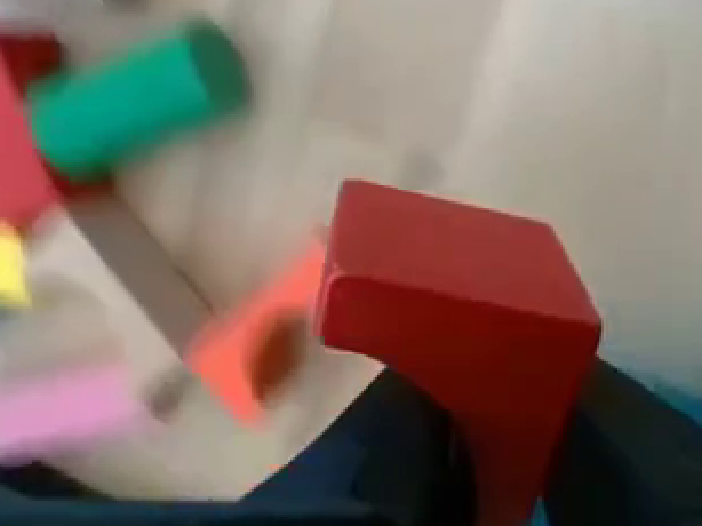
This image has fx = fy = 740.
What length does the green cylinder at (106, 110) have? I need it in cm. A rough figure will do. I make the green cylinder at (106, 110) about 7 cm.
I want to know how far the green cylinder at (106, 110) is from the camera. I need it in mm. Close to 219 mm.
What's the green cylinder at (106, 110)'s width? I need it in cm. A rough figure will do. I'd say 3 cm.
